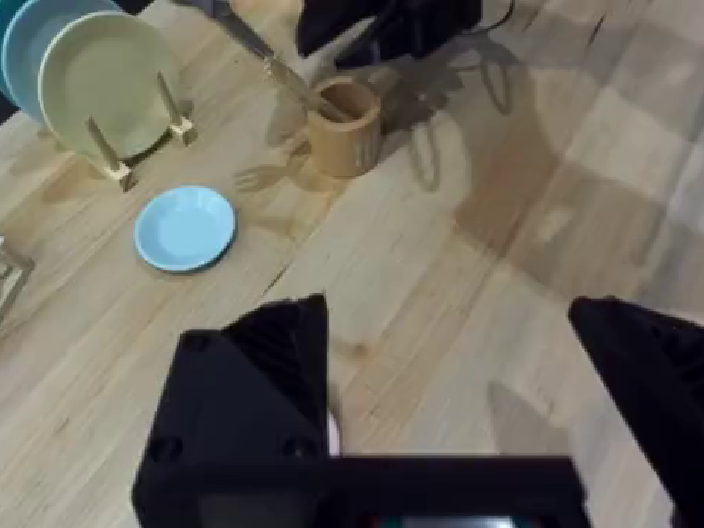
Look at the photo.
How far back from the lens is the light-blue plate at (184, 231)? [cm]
42.3 cm

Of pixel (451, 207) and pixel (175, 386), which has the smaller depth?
pixel (175, 386)

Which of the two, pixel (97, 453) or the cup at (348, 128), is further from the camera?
the cup at (348, 128)

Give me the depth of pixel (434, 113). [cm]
48.8 cm

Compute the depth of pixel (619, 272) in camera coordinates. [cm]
40.8 cm

